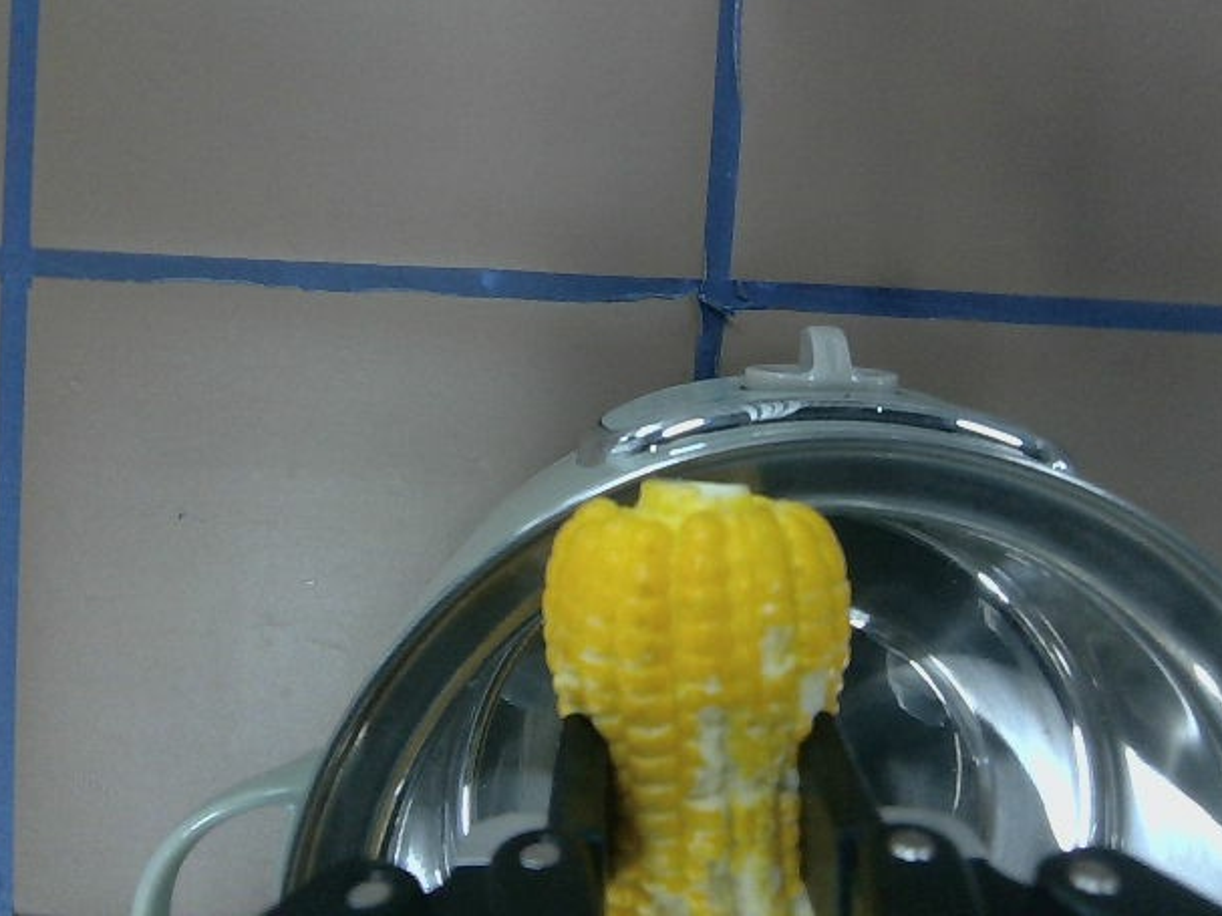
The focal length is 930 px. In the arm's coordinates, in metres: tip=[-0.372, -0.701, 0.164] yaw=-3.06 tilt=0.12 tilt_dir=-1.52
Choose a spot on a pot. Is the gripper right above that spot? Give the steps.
Pot: pixel (820, 423)
Spot straight below the gripper: (695, 771)
Gap right in the picture ~ 0.030 m
Gap up in the picture ~ 0.060 m
Picture right, in the arm's axes = (cos(yaw), sin(yaw)) = (cos(-3.06), sin(-3.06)) = (-0.997, -0.082)
Picture up, in the arm's axes = (-sin(yaw), cos(yaw)) = (0.082, -0.997)
Move = gap right * picture right + gap up * picture up = 0.030 * (-0.997, -0.082) + 0.060 * (0.082, -0.997) = (-0.025, -0.062) m
New position = tip + move = (-0.372, -0.701) + (-0.025, -0.062) = (-0.397, -0.763) m
Length of the move = sqrt((-0.025)**2 + (-0.062)**2) = 0.067 m
Lined up (within 0.02 m)? 0.067 >= 0.02, so no
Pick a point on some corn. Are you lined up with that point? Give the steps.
Corn: pixel (699, 617)
Spot straight below the gripper: (695, 771)
Gap right in the picture ~ 0.000 m
Gap up in the picture ~ 0.029 m
Picture right, in the arm's axes = (cos(yaw), sin(yaw)) = (cos(-3.06), sin(-3.06)) = (-0.997, -0.082)
Picture up, in the arm's axes = (-sin(yaw), cos(yaw)) = (0.082, -0.997)
Move = gap right * picture right + gap up * picture up = 0.000 * (-0.997, -0.082) + 0.029 * (0.082, -0.997) = (0.002, -0.029) m
New position = tip + move = (-0.372, -0.701) + (0.002, -0.029) = (-0.370, -0.730) m
Length of the move = sqrt(0.002**2 + (-0.029)**2) = 0.029 m
Lined up (within 0.02 m)? 0.029 >= 0.02, so no
